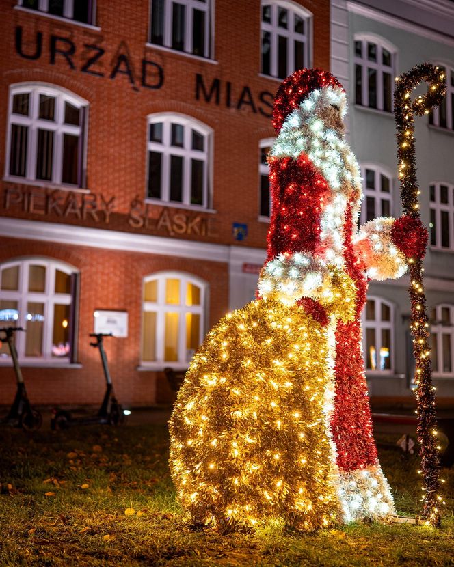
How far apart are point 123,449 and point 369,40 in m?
15.2

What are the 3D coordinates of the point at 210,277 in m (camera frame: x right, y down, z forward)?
(-0.38, -0.15, 15.95)

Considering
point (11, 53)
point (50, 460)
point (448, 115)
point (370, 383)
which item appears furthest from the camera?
point (448, 115)

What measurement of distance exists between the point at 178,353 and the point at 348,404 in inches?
437

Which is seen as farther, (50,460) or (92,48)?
(92,48)

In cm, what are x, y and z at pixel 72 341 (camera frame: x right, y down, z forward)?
(-314, 118, 1430)

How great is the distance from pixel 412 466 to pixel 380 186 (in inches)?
503

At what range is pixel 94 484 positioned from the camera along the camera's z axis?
20.3ft

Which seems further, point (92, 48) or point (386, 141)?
point (386, 141)

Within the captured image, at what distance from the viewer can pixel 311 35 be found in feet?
59.9

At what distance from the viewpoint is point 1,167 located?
13664 mm

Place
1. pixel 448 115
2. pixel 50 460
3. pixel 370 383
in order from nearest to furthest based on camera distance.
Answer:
pixel 50 460, pixel 370 383, pixel 448 115

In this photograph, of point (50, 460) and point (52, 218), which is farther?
point (52, 218)

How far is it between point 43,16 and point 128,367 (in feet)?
24.2

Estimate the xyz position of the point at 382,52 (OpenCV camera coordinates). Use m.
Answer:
(4.41, -6.56, 20.02)

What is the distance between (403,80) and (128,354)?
10.4 metres

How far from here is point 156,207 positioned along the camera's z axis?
15.4m

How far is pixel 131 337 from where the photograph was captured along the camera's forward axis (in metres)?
14.8

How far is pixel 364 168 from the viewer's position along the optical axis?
19203 mm

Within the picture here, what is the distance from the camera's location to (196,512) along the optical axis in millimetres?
4422

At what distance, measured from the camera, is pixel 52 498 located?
18.3ft

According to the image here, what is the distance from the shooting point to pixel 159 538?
169 inches

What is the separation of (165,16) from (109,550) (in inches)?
559
